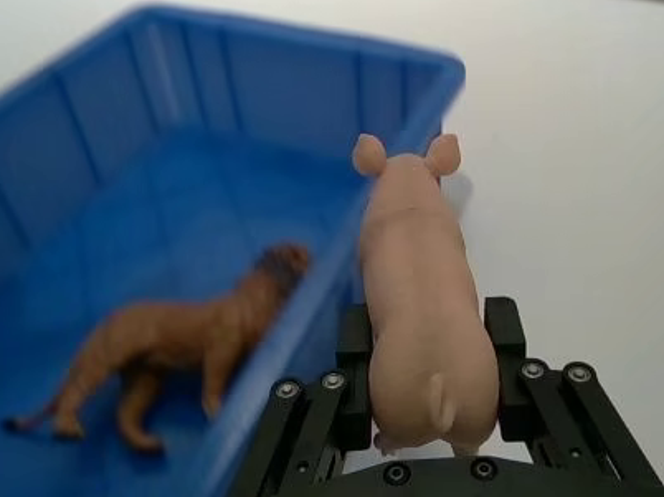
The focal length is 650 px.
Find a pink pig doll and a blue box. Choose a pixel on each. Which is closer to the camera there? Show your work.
Pink pig doll: pixel (417, 289), depth ≈ 15.7 cm
Blue box: pixel (85, 149), depth ≈ 31.2 cm
Compare the depths: 15.7 < 31.2
Closer to the camera: pink pig doll
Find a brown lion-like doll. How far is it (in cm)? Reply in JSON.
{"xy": [184, 342], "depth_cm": 22.4}
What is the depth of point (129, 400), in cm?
22.2
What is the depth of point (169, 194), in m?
0.326
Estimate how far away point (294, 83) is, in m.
0.331
